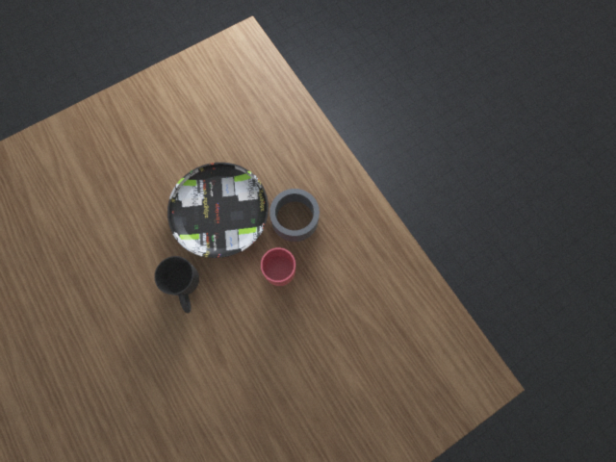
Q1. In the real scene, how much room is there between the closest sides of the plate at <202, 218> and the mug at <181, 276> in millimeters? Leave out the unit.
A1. 20

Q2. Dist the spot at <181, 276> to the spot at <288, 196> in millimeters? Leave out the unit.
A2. 263

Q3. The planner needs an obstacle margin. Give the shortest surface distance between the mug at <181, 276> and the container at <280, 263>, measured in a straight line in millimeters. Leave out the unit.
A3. 124

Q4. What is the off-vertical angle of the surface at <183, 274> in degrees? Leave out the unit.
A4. 90

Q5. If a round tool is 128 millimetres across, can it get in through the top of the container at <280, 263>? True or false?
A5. False.

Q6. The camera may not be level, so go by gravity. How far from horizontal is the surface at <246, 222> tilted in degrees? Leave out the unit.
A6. 0

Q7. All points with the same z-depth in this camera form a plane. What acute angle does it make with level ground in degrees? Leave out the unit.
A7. 15

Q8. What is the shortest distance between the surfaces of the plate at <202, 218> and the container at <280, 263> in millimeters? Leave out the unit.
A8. 41

